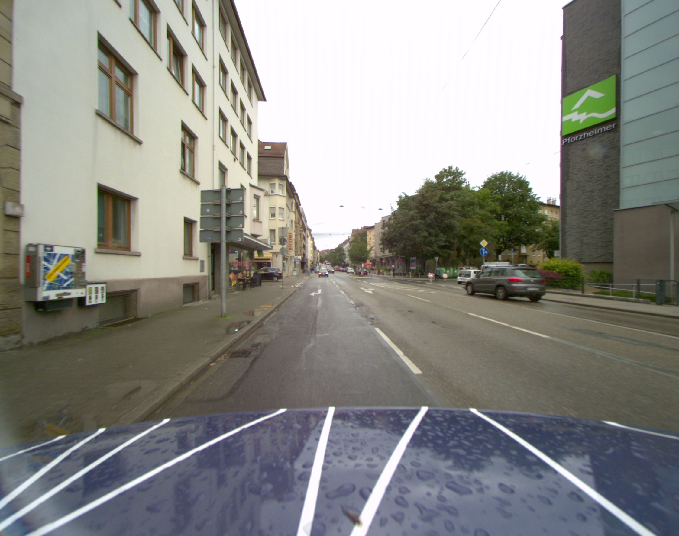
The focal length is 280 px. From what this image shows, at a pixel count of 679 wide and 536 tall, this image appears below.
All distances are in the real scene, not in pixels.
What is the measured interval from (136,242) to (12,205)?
319 centimetres

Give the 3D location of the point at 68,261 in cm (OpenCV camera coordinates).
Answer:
(-538, -13, 529)

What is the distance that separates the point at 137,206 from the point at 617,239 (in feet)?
80.8

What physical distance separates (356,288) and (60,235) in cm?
1872

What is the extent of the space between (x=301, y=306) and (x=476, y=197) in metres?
45.0

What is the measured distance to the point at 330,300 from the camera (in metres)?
14.3

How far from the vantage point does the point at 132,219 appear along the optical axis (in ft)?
25.4

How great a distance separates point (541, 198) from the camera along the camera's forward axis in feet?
187

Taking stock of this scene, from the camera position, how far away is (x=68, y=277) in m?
5.22

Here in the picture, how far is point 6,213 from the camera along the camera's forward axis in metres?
4.45

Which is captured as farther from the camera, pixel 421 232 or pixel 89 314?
pixel 421 232

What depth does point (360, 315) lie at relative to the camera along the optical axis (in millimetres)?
9887

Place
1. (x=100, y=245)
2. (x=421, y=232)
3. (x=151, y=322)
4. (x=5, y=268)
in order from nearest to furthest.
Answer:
(x=5, y=268) → (x=100, y=245) → (x=151, y=322) → (x=421, y=232)

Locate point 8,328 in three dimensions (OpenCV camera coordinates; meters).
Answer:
(-5.66, 1.04, 4.53)

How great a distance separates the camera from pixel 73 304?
539 cm

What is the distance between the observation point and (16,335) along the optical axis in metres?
4.61

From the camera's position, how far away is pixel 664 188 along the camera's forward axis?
1578 cm

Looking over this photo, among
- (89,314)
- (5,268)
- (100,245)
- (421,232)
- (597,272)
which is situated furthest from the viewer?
(421,232)

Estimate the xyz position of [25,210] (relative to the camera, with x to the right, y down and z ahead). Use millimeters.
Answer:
(-5695, -1045, 4826)

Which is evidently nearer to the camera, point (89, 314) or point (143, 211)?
point (89, 314)

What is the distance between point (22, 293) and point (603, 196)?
28.3m

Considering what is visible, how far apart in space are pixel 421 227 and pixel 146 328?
120ft
